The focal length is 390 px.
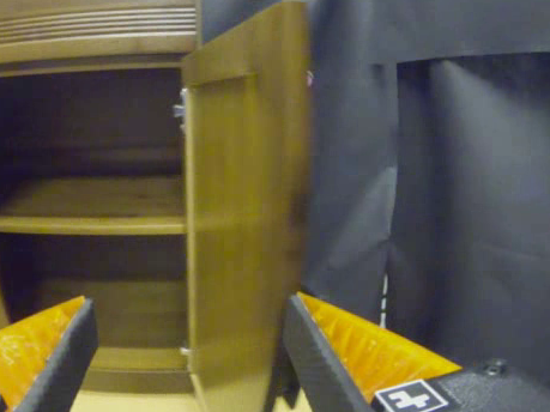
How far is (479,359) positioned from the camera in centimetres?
74.1

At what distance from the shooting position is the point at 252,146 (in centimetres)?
22.1

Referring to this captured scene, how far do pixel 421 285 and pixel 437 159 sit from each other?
0.40 metres

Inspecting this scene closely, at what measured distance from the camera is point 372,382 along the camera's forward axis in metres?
0.10

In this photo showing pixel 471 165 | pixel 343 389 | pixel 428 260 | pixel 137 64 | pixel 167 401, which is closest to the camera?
pixel 343 389

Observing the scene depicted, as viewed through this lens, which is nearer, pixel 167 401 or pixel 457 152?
pixel 167 401

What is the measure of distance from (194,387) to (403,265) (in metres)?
0.77

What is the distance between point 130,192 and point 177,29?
348 mm

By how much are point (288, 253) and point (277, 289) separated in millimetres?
26

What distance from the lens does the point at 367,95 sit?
1.12 m

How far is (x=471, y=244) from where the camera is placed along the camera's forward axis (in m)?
0.81

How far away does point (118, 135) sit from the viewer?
774 millimetres

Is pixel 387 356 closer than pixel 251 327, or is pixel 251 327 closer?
pixel 387 356

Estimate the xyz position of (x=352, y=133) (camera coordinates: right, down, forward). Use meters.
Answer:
(0.245, -0.243, 1.142)

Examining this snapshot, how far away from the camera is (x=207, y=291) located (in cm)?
40.9

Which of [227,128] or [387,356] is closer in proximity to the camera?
[387,356]

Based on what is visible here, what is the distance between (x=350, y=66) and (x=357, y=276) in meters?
0.76

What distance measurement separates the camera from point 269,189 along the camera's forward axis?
0.20 m

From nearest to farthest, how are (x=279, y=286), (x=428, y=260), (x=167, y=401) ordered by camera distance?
1. (x=279, y=286)
2. (x=167, y=401)
3. (x=428, y=260)

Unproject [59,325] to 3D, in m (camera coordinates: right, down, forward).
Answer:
(-0.074, 0.052, 0.117)

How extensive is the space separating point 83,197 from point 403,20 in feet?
3.18

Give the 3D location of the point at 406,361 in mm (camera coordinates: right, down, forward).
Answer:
(43, 55, 107)

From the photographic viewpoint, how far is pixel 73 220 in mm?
476
